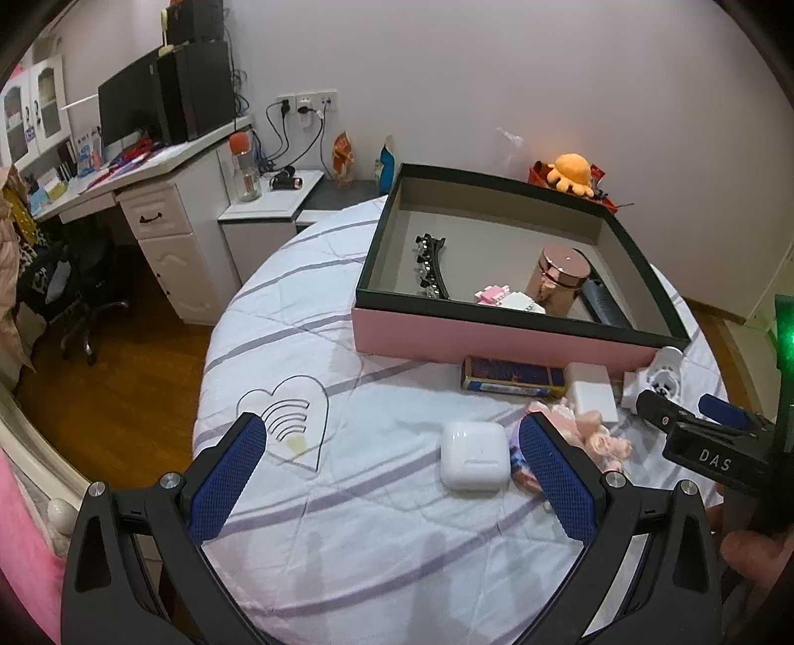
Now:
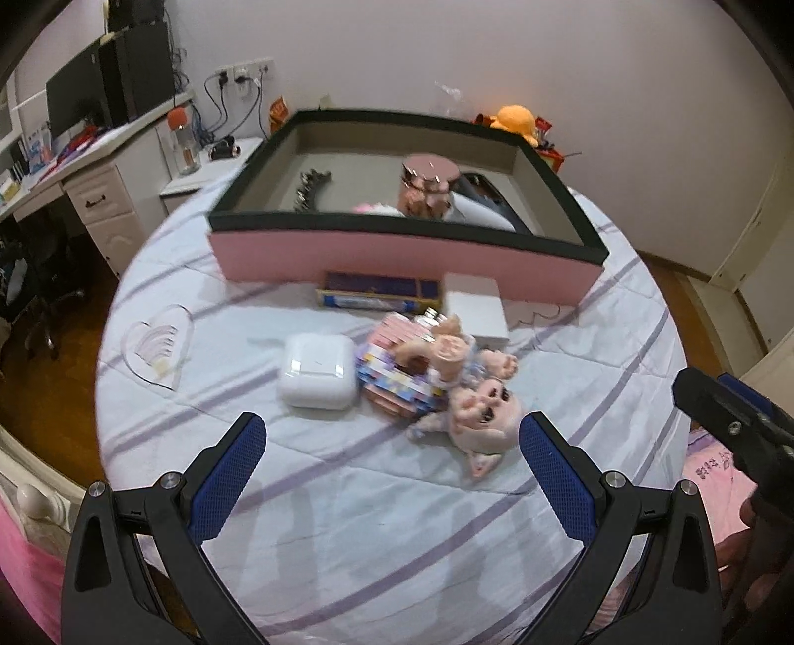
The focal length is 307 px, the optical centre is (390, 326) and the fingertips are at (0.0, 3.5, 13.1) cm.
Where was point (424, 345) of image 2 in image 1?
[571, 436]
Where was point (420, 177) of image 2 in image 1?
[557, 269]
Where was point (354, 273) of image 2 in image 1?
[494, 359]
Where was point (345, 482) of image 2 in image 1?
[496, 550]
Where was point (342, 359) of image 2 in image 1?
[501, 448]
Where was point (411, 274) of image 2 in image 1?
[541, 361]
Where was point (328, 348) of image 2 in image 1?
[488, 437]
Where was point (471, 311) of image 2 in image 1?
[592, 398]
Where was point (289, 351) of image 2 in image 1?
[450, 438]
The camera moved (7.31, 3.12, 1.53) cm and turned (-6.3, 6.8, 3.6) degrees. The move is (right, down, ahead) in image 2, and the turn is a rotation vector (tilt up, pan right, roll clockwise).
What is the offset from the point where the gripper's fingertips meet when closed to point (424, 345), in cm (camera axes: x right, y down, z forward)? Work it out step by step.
Same point in image 1: (571, 436)
Lens distortion: too large to triangulate
Depth by eye ≈ 15.2 cm
Right of the camera = (x - centre x) × depth / focal length = (424 - 390) × 15.2 / 307 = 1.7 cm
Down from the camera = (y - centre y) × depth / focal length = (345 - 326) × 15.2 / 307 = 0.9 cm
From the fingertips = (right, down, depth) - fingertips = (1.7, 0.9, 15.2) - (0.0, 3.5, 13.1) = (1.7, -2.6, 2.1) cm
Is that point where the fingertips would close? no
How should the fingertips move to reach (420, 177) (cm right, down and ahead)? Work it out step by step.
Same point in image 1: (557, 269)
Lens distortion: too large to triangulate
Depth by eye ≈ 20.8 cm
Right of the camera ≈ 2.2 cm
Down from the camera ≈ -11.1 cm
From the fingertips = (right, down, depth) - fingertips = (2.2, -11.1, 20.8) - (0.0, 3.5, 13.1) = (2.2, -14.6, 7.7) cm
Is that point where the fingertips would close? no
